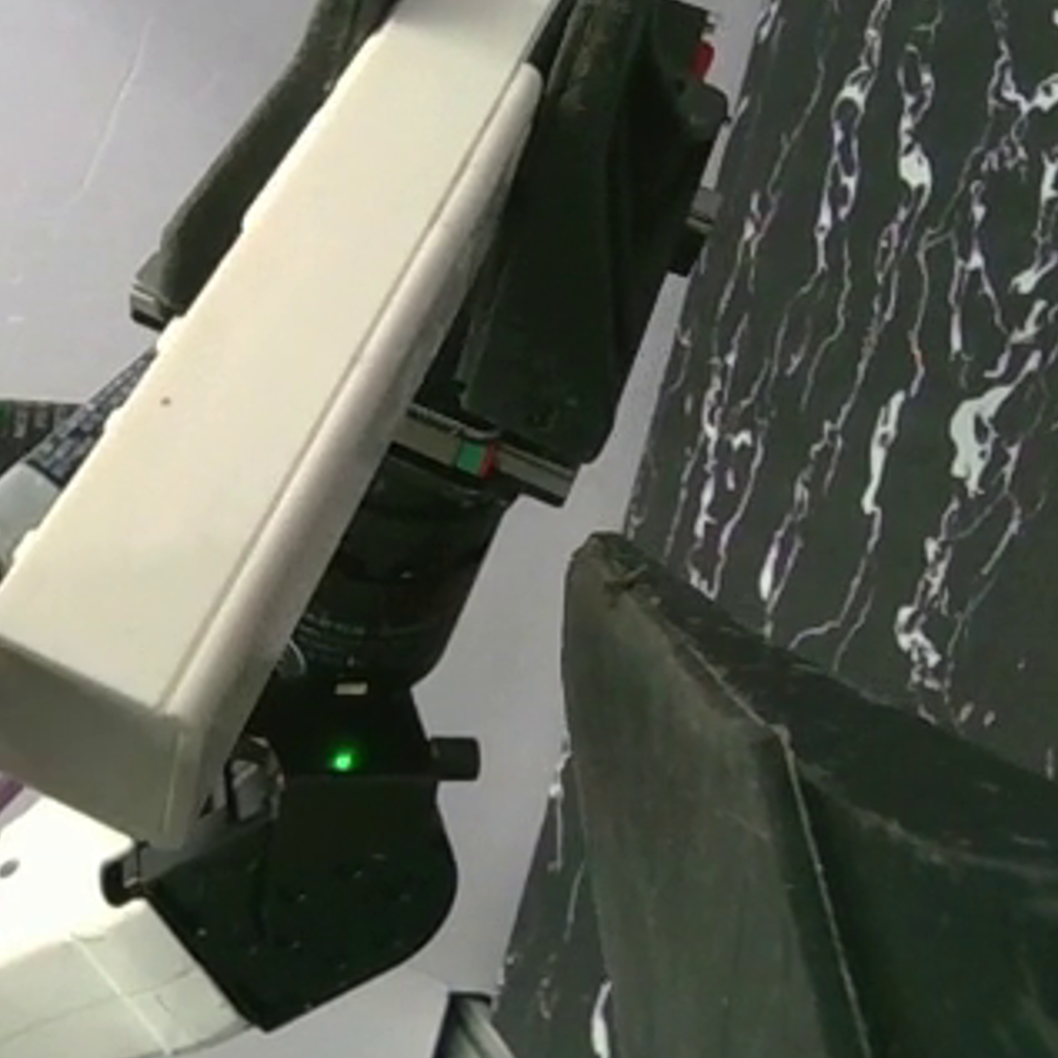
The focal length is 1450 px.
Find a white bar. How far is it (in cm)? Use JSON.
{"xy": [138, 615], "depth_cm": 12.4}
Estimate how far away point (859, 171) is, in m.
0.67
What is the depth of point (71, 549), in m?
0.13
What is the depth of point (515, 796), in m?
0.81
